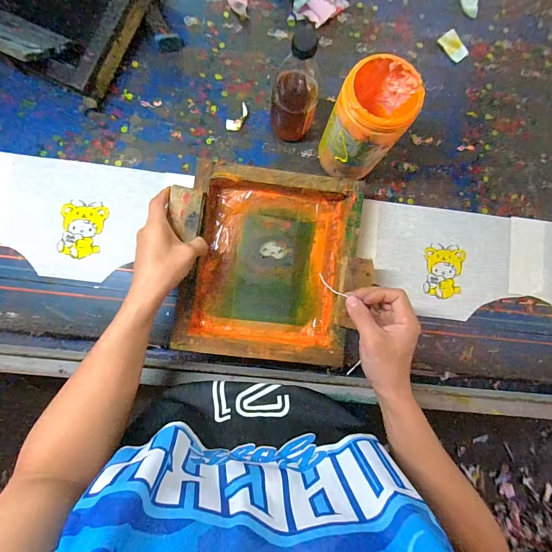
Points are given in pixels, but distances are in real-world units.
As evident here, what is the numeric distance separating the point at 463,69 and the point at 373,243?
1.146ft

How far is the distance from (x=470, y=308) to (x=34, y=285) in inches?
26.77

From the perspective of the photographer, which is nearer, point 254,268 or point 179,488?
point 179,488

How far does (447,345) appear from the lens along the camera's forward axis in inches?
20.91

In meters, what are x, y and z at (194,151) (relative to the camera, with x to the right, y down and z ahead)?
(-0.131, -0.202, 0.524)

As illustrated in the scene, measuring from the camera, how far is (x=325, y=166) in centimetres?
51.7

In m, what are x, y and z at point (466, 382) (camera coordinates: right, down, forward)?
(0.357, 0.199, 0.606)

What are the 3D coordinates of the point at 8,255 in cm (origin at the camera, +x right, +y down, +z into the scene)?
(-40.1, -3.1, 48.5)

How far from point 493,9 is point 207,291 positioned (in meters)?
0.701

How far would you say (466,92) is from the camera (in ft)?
1.847

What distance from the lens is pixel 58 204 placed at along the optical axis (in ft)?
1.629

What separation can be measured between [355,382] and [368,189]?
0.309m

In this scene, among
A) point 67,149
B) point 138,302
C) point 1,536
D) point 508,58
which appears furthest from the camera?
point 508,58

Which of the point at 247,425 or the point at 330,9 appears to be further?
the point at 330,9

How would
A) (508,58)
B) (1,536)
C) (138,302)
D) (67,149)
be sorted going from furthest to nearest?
(508,58) → (67,149) → (138,302) → (1,536)

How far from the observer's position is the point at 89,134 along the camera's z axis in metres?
0.516

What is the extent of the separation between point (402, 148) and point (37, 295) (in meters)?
0.621

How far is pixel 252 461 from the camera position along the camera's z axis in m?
0.342

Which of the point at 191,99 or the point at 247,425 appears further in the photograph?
the point at 191,99

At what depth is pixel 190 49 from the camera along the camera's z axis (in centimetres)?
53.9

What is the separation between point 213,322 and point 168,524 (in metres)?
0.294

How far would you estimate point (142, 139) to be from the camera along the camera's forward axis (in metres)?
0.519

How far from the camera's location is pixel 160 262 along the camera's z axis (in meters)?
0.387
